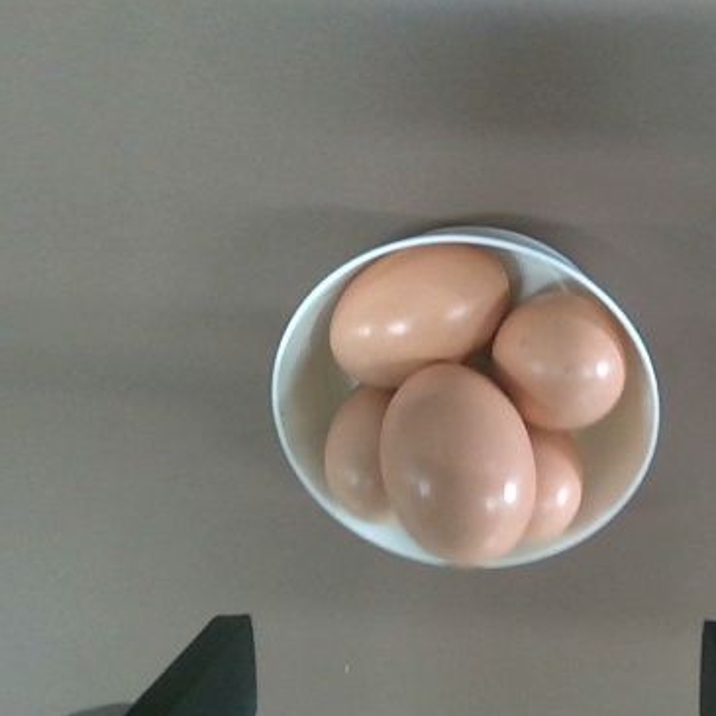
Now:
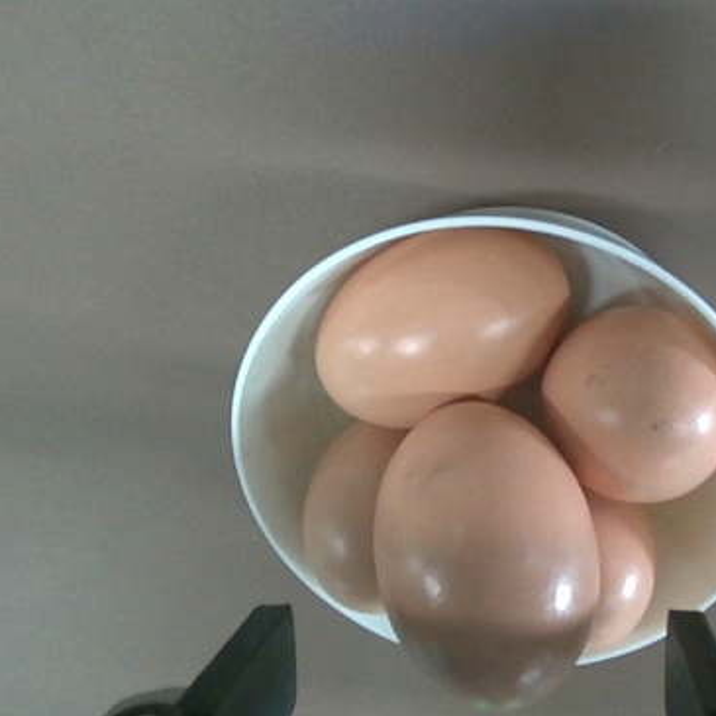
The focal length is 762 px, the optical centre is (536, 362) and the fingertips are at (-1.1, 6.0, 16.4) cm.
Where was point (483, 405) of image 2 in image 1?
[449, 366]
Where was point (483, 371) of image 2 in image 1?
[449, 342]
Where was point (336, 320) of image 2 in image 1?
[343, 313]
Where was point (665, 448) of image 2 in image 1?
[577, 388]
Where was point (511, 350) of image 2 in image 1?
[468, 326]
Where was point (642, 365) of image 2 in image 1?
[558, 332]
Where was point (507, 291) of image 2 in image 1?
[464, 286]
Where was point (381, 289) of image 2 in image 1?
[375, 289]
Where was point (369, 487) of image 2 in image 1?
[373, 431]
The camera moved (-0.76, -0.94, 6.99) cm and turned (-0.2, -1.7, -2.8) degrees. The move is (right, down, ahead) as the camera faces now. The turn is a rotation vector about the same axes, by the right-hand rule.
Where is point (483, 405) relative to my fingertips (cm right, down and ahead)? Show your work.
Match in image 1: (449, 366)
Lens distortion: small
Without the rotation = (449, 366) rotated by (0.2, 1.7, 2.8) degrees = (472, 360)
Parallax in y = 360 - 405 = -45 px
Pixels from centre = 360 - 362 = -2 px
Depth = (focal length × move down - pixels from centre × move ahead) / parallax = (762 × (-0.94) - (-2) × 6.99) / (-45) = (-716.28 - (-13.98)) / (-45) = -702.3 / (-45) = 15.6 cm
Right of the camera = (x - centre x) × depth / focal length = (483 - 536) × 15.6 / 762 = -1.1 cm
Down from the camera = (y - centre y) × depth / focal length = (405 - 362) × 15.6 / 762 = 0.9 cm
Offset = (right, down, depth) - fingertips = (-1.1, 0.9, 15.6) - (-1.1, 6.0, 16.4) = (0.0, -5.1, -0.8) cm
Is that point where the fingertips would close? no
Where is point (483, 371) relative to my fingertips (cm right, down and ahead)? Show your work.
Match in image 1: (449, 342)
Lens distortion: small
Without the rotation = (449, 342) rotated by (0.2, 1.7, 2.8) degrees = (473, 336)
Parallax in y = 336 - 371 = -35 px
Pixels from centre = 336 - 362 = -26 px
Depth = (focal length × move down - pixels from centre × move ahead) / parallax = (762 × (-0.94) - (-26) × 6.99) / (-35) = (-716.28 - (-181.74)) / (-35) = -534.54 / (-35) = 15.3 cm
Right of the camera = (x - centre x) × depth / focal length = (483 - 536) × 15.3 / 762 = -1.1 cm
Down from the camera = (y - centre y) × depth / focal length = (371 - 362) × 15.3 / 762 = 0.2 cm
Offset = (right, down, depth) - fingertips = (-1.1, 0.2, 15.3) - (-1.1, 6.0, 16.4) = (0.0, -5.8, -1.1) cm
Is that point where the fingertips would close? no
